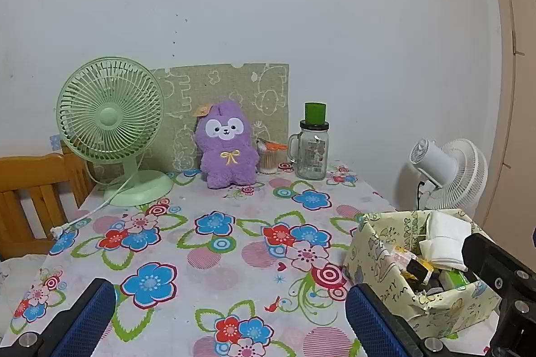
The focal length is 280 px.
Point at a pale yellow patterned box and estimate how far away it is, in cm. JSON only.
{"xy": [440, 315], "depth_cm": 20.5}
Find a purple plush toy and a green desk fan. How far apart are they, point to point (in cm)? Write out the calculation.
Purple plush toy: at (229, 160), depth ≈ 63.7 cm
Green desk fan: at (109, 111), depth ≈ 45.7 cm
Gap in the image plane ≈ 23.2 cm
Depth gap = 63.7 − 45.7 = 18.0 cm
Distance = √(gap in the image plane² + depth gap²) = √(23.2² + 18.0²) = 29.4 cm
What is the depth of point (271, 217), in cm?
53.1
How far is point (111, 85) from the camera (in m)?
0.451
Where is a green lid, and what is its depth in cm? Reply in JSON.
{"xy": [314, 111], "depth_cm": 61.0}
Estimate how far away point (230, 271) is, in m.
0.403
